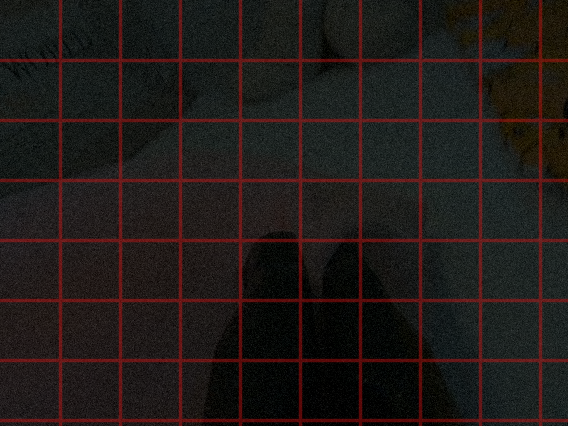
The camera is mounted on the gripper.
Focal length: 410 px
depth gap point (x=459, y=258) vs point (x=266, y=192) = 234mm
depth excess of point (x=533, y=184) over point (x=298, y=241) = 309mm
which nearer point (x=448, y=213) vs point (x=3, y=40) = Point (x=448, y=213)
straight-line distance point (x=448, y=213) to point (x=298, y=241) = 355mm
